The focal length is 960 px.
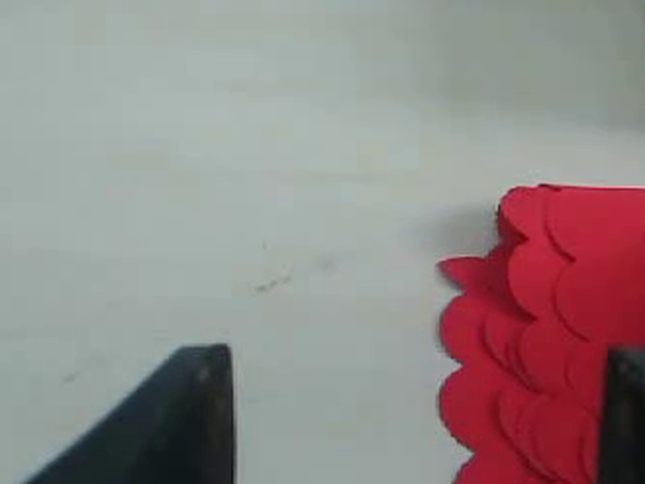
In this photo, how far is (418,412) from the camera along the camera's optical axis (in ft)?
1.113

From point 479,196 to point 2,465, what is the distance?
220mm

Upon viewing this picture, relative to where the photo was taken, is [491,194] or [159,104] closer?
[491,194]

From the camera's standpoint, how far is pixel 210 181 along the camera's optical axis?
435mm

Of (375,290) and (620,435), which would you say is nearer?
(620,435)

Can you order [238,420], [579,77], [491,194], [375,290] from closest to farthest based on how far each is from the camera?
[238,420] < [375,290] < [491,194] < [579,77]

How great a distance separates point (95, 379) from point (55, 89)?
19.3cm

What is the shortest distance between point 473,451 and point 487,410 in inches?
0.72

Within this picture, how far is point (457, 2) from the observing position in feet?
1.881

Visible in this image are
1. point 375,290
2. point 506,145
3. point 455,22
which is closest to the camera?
point 375,290

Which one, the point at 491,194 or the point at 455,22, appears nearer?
the point at 491,194

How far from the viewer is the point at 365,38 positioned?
1.761ft

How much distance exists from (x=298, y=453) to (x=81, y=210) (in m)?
0.155

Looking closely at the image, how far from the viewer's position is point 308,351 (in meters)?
0.360

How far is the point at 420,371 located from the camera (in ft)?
1.157

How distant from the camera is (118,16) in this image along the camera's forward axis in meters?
0.545

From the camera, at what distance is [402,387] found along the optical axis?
0.347 meters

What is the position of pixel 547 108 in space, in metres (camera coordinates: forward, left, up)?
(0.486, -0.116, 0.068)

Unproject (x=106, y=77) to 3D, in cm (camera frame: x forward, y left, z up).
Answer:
(49.7, 10.9, 8.4)

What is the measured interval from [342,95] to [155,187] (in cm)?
11.4

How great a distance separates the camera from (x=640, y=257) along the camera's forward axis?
387 millimetres

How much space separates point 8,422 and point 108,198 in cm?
11.8

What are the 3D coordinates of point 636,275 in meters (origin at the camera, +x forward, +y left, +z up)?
(0.381, -0.126, -0.014)
